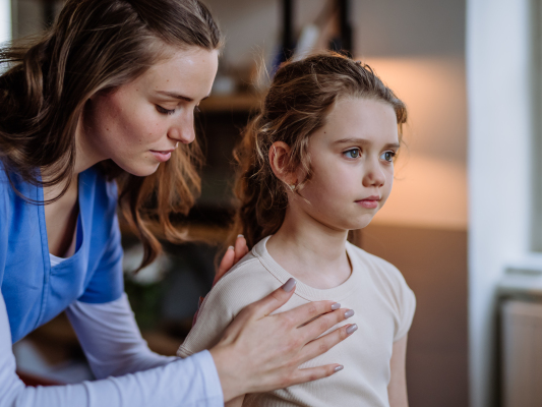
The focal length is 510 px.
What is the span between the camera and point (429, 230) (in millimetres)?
1513

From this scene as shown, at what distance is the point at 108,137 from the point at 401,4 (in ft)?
3.72

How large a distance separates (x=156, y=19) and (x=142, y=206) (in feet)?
1.62

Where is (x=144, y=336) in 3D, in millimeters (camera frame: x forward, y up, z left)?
(2300, -606, 576)

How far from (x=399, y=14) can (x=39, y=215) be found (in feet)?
4.02

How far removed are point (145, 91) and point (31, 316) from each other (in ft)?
1.56

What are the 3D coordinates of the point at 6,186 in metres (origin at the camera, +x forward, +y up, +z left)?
(0.76, 0.03, 0.40)

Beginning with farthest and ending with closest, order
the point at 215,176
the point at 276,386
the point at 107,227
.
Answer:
the point at 215,176 > the point at 107,227 > the point at 276,386

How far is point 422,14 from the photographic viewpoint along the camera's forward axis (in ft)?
4.98

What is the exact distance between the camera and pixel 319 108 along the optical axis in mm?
736

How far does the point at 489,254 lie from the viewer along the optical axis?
155 centimetres

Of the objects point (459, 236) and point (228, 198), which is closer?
point (459, 236)

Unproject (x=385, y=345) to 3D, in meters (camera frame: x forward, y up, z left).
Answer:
(0.79, -0.22, -0.18)

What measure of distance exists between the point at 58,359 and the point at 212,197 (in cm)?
119

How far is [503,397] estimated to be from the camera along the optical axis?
1.58 meters

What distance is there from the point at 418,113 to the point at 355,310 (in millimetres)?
878

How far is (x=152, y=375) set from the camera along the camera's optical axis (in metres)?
0.68

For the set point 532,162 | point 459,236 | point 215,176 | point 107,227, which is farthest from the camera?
point 215,176

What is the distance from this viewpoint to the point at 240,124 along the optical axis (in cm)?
200

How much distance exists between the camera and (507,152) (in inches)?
63.1

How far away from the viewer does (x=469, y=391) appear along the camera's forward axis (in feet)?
4.77

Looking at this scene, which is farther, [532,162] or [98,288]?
[532,162]
